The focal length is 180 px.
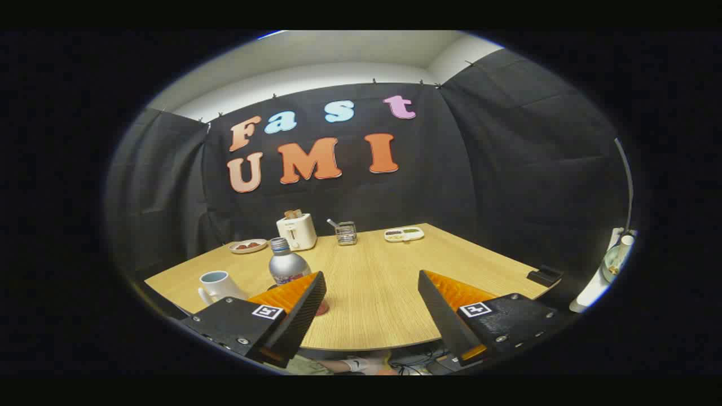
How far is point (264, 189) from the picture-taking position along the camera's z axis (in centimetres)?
97.1

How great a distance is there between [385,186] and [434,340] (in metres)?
0.887

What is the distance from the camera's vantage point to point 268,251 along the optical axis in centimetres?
75.5

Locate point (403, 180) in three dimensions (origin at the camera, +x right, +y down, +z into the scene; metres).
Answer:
(0.200, -0.187, 0.989)

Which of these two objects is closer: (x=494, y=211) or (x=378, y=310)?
(x=378, y=310)

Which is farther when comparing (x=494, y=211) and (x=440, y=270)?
(x=494, y=211)

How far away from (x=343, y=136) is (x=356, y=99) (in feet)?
1.048

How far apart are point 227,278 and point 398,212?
0.874 meters

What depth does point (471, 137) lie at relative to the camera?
86.6cm

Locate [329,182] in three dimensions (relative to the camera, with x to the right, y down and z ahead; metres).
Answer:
(-0.205, -0.172, 0.984)

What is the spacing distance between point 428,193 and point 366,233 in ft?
1.448

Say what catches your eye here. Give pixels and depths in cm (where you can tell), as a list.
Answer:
- white divided tray (404, 233): 72.8 cm
- small reddish round coaster (322, 307)
- white ceramic mug (219, 286): 24.1 cm
- small black block (544, 276)
- white toaster (298, 230): 72.0 cm
- small plate (248, 246): 76.2 cm

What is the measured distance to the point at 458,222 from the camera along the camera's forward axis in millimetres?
974

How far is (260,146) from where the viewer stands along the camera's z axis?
3.112ft

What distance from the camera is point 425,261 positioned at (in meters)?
0.460

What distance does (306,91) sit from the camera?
926 mm

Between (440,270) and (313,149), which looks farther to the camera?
(313,149)

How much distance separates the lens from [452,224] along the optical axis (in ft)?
3.228
